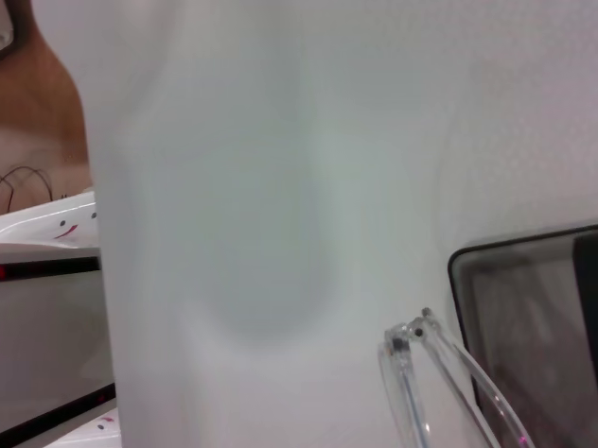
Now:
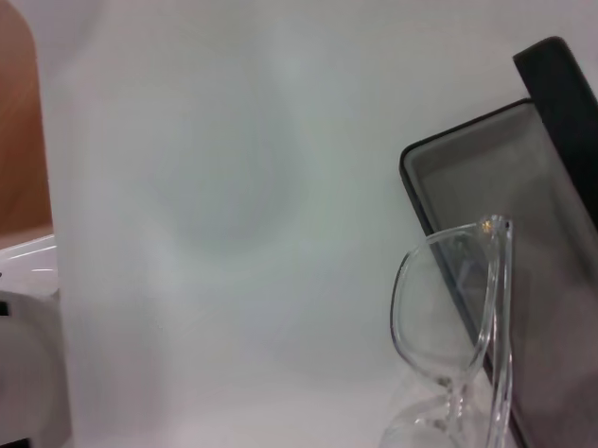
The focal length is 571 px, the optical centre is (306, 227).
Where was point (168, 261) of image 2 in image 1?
[212, 341]
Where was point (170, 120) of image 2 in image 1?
[217, 196]
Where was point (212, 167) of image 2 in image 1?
[256, 250]
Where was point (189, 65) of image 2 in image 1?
[237, 137]
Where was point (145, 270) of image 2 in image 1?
[191, 347]
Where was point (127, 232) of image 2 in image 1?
[175, 307]
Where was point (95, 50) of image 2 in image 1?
[145, 112]
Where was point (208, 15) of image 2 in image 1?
[257, 80]
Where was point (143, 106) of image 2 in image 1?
[191, 178]
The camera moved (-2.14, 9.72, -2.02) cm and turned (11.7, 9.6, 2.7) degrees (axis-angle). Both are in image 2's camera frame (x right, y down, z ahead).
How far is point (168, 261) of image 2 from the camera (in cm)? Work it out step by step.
Match in image 1: (212, 341)
Lens distortion: small
With the camera's turn undone = (212, 341) rotated by (-11.7, -9.6, -2.7) degrees = (109, 485)
Shift in y = 485 - 261 = 224 px
Pixels from centre = 485 - 227 = 258 px
Depth = (focal length * move down - pixels from centre * move ahead) / shift = (571 * 9.72 - 258 * (-2.02)) / 224 = (5550.12 - (-521.16)) / 224 = 6071.28 / 224 = 27.1 cm
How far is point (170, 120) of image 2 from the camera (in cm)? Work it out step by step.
Match in image 1: (217, 196)
Lens distortion: small
With the camera's turn undone = (217, 196) rotated by (-11.7, -9.6, -2.7) degrees = (115, 322)
Shift in y = 322 - 120 = 202 px
Pixels from centre = 322 - 227 = 95 px
Depth = (focal length * move down - pixels from centre * move ahead) / shift = (571 * 9.72 - 95 * (-2.02)) / 202 = (5550.12 - (-191.9)) / 202 = 5742.02 / 202 = 28.4 cm
